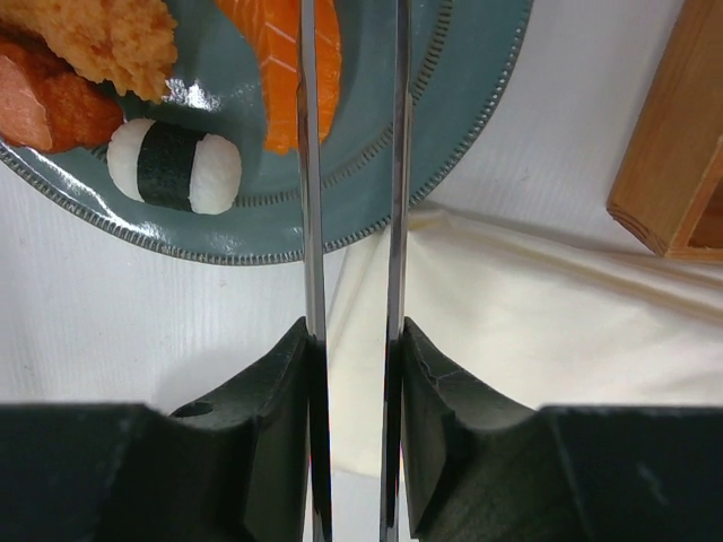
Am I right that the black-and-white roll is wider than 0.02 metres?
Yes.
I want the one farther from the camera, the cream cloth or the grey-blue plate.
cream cloth
